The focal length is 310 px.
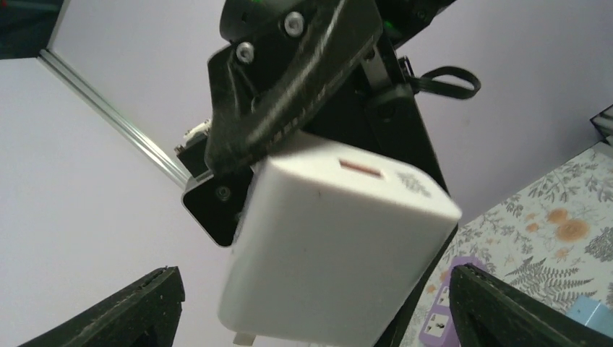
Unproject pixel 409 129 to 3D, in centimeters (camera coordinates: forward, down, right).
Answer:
(13.1, -1.8, 4.3)

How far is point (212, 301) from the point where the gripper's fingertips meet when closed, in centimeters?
63.4

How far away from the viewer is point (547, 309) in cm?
6.4

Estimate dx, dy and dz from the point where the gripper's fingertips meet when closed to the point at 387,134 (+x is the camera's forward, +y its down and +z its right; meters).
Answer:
(0.037, -0.050, 0.032)

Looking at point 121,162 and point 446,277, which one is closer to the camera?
point 446,277

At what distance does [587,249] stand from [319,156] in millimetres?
506

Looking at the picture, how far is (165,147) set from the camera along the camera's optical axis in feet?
2.570

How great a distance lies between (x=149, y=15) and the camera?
679 mm

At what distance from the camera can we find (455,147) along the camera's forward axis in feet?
2.076

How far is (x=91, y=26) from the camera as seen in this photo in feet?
2.342

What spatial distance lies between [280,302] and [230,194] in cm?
10.1

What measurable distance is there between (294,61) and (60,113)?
0.803 metres

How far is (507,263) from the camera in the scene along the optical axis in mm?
488

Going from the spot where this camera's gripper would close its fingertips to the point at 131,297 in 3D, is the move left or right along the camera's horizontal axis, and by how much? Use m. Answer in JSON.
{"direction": "left", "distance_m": 0.043}

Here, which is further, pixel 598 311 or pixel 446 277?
pixel 446 277

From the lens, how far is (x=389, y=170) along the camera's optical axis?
0.083m

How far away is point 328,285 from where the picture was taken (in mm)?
74

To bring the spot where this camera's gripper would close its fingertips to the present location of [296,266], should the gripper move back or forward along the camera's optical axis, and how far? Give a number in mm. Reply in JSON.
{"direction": "back", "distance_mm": 24}

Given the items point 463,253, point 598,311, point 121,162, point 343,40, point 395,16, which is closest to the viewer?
point 343,40

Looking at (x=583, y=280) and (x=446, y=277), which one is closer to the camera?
(x=583, y=280)

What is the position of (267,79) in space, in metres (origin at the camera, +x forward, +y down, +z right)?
(0.114, -0.034, -0.015)

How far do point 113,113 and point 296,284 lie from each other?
0.848 m

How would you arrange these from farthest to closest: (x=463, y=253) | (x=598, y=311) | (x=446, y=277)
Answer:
(x=463, y=253) > (x=446, y=277) > (x=598, y=311)

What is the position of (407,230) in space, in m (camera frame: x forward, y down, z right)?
(0.069, 0.013, 0.022)

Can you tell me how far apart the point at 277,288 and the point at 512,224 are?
591mm

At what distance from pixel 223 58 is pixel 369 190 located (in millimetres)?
77

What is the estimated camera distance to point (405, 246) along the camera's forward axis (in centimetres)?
7.1
